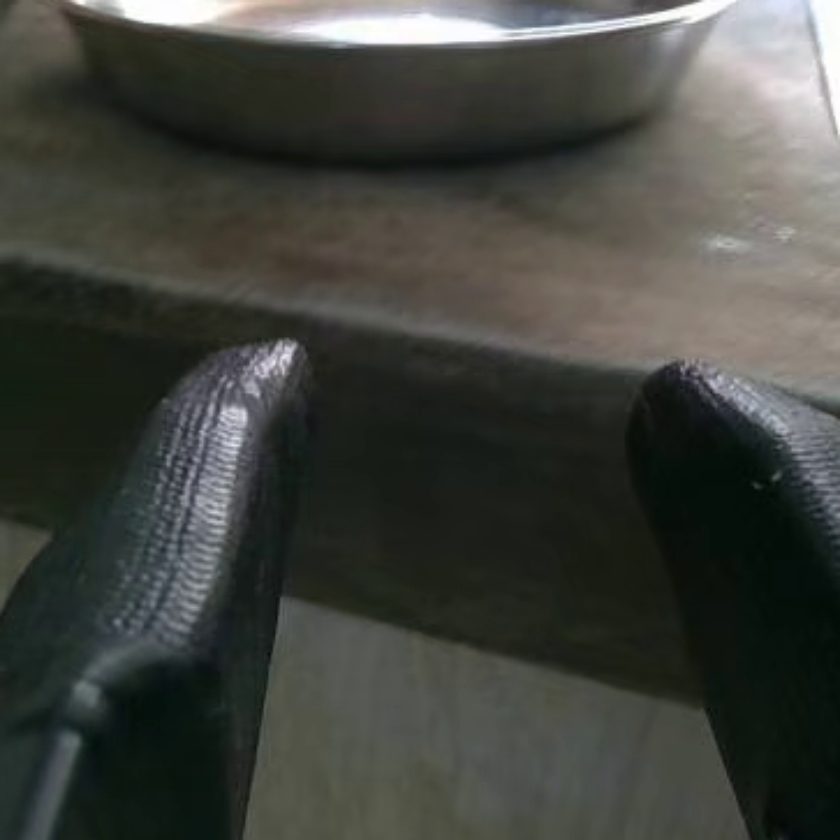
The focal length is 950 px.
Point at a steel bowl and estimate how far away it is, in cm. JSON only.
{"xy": [288, 59], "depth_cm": 18.1}
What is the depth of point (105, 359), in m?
0.18
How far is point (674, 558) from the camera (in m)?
0.09
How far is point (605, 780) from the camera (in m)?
0.24
